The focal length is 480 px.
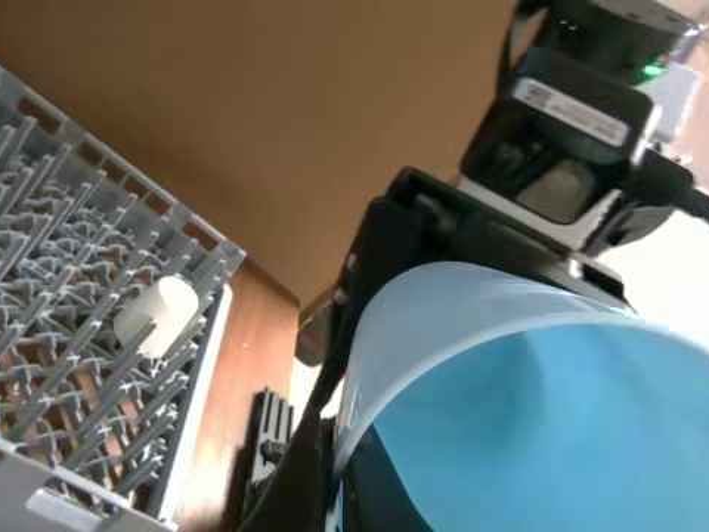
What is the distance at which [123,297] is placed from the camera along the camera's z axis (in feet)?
2.13

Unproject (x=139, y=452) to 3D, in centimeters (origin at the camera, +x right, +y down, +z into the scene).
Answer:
(-22.5, 19.5, 49.1)

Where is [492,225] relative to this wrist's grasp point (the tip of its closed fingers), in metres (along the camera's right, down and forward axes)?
(0.056, -0.049, 0.089)

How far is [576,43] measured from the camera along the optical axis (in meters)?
0.20

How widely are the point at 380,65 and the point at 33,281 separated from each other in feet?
2.06

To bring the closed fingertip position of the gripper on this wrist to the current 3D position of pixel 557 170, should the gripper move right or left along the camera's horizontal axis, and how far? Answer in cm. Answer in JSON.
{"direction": "right", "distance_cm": 7.1}

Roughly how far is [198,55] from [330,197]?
0.34 meters

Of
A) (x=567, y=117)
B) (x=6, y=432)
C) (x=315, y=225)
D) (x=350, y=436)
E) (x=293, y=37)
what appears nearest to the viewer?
(x=350, y=436)

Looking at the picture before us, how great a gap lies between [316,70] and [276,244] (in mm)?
346

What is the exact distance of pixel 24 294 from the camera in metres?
0.53

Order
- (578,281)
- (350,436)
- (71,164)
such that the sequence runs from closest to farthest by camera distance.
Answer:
(350,436) < (578,281) < (71,164)

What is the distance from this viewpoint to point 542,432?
0.14m

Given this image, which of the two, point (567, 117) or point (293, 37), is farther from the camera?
point (293, 37)

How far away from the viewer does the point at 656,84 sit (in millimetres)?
198

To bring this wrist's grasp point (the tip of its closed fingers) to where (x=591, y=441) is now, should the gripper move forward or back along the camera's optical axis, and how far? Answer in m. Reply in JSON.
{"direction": "forward", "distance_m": 0.032}

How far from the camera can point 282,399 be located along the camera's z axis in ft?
2.44

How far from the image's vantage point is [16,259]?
1.768 feet

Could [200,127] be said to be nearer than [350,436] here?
No

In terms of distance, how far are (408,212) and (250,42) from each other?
773 millimetres

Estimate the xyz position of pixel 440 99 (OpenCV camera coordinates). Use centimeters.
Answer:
(15.3, -29.5, 85.6)

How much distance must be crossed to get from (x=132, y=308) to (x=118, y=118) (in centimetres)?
48.1

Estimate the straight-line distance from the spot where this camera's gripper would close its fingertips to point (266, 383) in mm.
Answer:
706

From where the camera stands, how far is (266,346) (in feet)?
2.75

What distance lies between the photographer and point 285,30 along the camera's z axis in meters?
0.82

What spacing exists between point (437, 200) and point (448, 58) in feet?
2.39

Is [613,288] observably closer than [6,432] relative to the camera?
Yes

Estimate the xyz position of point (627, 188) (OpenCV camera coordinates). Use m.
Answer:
(0.082, -0.023, 0.146)
